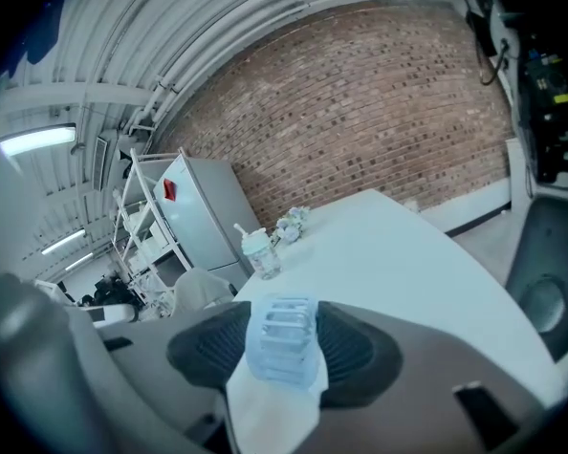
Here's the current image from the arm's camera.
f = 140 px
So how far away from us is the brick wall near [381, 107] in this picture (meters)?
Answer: 0.839 meters
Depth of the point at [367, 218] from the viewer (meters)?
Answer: 0.552 meters
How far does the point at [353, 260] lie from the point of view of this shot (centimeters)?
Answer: 36.3 centimeters
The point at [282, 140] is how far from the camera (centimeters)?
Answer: 116.7 centimeters
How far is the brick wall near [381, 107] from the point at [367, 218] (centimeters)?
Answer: 106.1 centimeters
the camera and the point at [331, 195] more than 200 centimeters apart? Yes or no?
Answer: No
